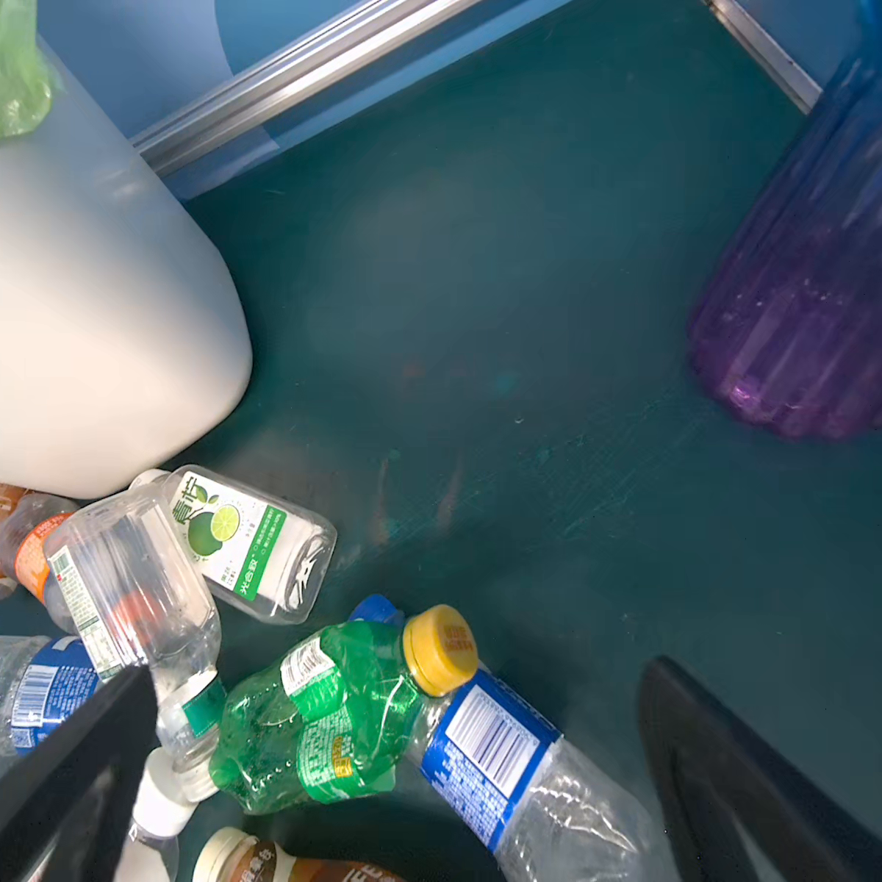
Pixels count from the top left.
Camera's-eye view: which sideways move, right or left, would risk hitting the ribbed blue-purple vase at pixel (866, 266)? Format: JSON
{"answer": "right"}
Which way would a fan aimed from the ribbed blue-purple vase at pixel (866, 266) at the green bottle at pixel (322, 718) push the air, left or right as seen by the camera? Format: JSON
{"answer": "left"}
